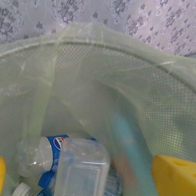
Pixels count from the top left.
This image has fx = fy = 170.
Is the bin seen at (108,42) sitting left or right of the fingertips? right
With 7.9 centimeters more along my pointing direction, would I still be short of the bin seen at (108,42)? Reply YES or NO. YES
